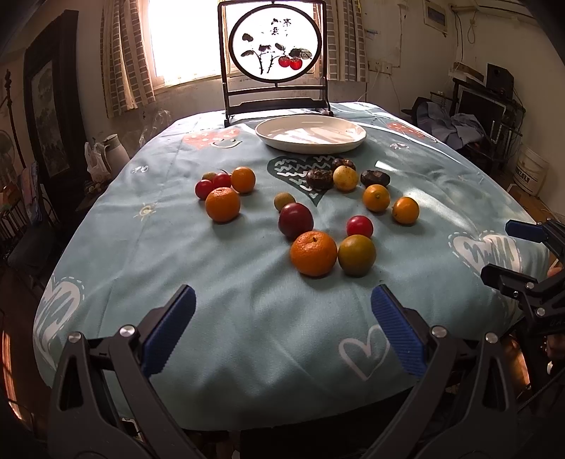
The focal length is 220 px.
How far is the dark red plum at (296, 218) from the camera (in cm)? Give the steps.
Actual size ≈ 3.8 cm
Endpoints: (279, 228), (310, 211)
Size in the image = √((310 − 279)² + (228 − 211)²) = 35 px
Distance = focal length × actual size ÷ size in the image = 220 × 3.8 ÷ 35 = 23.9 cm
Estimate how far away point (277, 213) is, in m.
0.281
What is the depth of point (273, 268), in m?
0.208
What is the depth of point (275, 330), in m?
0.153
